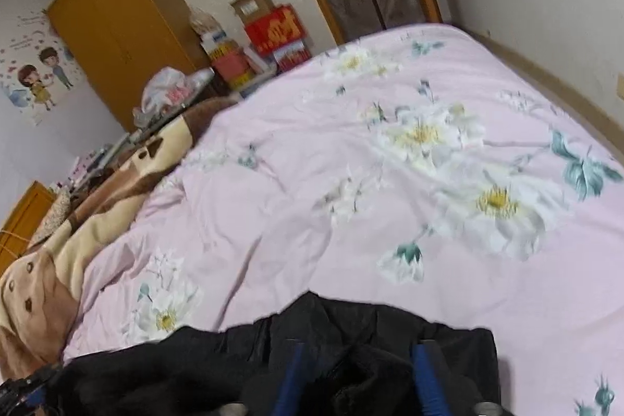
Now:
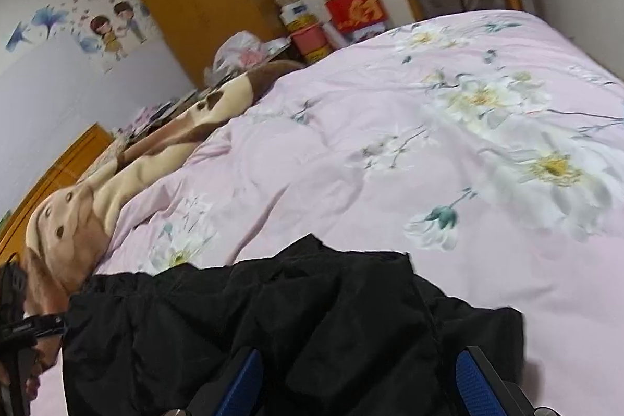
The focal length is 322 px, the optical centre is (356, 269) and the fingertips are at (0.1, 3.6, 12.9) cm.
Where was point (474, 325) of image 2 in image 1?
[459, 346]
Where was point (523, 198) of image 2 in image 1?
[473, 231]
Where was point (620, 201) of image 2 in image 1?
[551, 225]
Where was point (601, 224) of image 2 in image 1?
[538, 245]
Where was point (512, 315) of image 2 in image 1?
[485, 334]
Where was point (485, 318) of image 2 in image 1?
[467, 340]
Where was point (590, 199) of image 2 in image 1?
[528, 226]
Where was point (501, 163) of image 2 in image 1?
[451, 202]
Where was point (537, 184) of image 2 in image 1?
[484, 218]
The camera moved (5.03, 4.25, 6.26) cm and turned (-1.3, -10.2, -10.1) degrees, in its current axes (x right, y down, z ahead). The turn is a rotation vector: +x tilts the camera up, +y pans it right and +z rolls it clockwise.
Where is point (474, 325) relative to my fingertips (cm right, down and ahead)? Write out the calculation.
In image 1: (459, 346)
Lens distortion: too large to triangulate
Depth by eye ≈ 16.1 cm
Right of the camera ≈ 6.2 cm
Down from the camera ≈ 2.9 cm
Offset = (right, down, depth) − fingertips = (6.2, 2.9, 16.1) − (0.1, 3.6, 12.9) = (6.1, -0.7, 3.2) cm
If I closed now, would that point be between the fingertips? no
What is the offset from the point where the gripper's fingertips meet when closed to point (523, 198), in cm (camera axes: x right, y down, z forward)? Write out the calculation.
In image 1: (473, 231)
Lens distortion: too large to triangulate
Depth by eye ≈ 26.1 cm
Right of the camera ≈ 15.2 cm
Down from the camera ≈ -6.5 cm
Offset = (right, down, depth) − fingertips = (15.2, -6.5, 26.1) − (0.1, 3.6, 12.9) = (15.1, -10.1, 13.2) cm
If I closed now, would that point be between the fingertips? no
